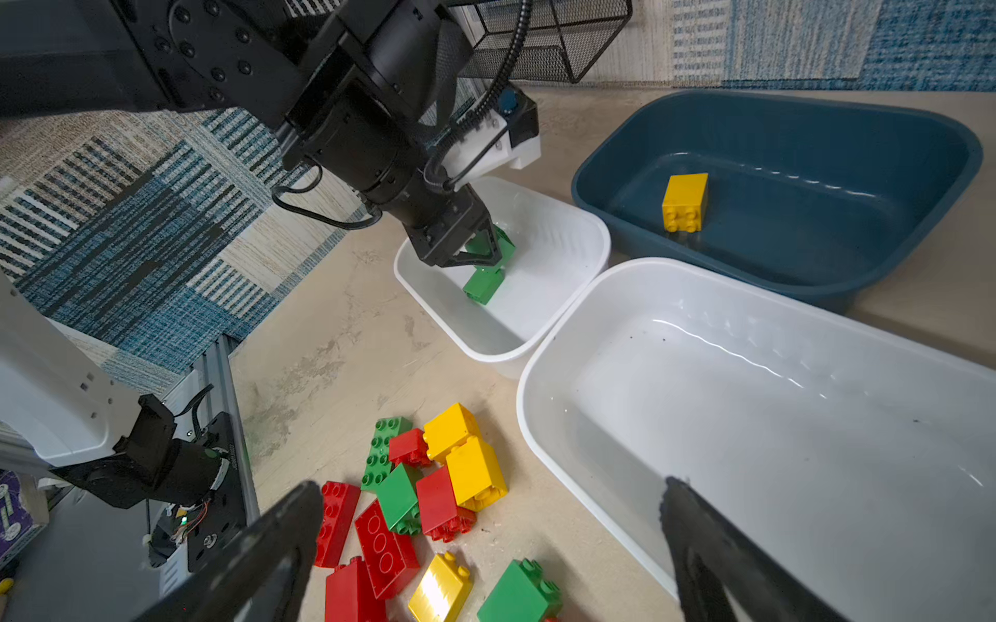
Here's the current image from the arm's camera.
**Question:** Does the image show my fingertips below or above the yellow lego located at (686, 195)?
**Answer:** Below

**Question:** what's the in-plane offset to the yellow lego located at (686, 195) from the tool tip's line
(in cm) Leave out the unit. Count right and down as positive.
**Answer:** 18.3, -2.7

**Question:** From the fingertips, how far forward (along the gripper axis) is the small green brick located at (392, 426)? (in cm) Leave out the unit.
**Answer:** 20.5

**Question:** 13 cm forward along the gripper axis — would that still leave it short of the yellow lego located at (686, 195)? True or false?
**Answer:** True

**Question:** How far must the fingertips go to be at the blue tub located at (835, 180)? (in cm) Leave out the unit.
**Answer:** 37.5

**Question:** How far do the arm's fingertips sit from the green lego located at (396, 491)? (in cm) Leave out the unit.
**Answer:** 24.2

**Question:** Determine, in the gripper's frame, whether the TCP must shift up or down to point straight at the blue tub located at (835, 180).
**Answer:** up

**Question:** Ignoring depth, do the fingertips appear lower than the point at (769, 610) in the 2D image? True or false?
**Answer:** False

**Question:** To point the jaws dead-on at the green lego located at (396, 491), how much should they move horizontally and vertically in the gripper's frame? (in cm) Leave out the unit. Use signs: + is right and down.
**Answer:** -8.0, 18.0

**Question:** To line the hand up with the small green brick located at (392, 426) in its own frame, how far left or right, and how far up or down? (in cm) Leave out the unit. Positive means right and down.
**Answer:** -9.8, 17.5

